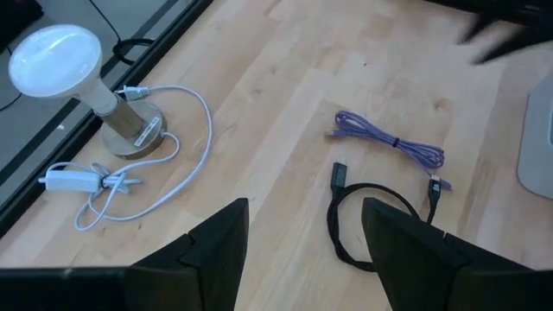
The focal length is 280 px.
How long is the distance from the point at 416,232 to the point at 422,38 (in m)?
0.515

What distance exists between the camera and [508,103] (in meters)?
0.418

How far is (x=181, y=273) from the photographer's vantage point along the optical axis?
53 millimetres

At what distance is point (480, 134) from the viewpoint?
400 millimetres

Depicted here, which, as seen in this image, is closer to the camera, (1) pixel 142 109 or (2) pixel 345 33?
(1) pixel 142 109

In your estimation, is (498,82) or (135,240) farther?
(498,82)

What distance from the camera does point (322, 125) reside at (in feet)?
1.396

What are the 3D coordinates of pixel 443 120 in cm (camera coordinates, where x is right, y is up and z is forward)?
(24.6, 5.7, 41.4)

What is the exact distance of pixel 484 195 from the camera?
36.3 cm

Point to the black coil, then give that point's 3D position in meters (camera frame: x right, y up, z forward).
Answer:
[341, 203], at (0.084, -0.060, 0.373)

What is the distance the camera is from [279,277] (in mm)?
341

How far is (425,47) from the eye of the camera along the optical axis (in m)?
0.475

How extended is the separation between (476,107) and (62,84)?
539mm

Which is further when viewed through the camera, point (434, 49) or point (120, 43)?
point (120, 43)

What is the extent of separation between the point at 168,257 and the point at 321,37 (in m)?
0.510

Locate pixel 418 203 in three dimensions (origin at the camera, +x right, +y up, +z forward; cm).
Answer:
(18.4, -5.9, 36.6)

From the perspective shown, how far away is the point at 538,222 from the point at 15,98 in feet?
7.665

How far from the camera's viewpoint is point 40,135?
1.525m
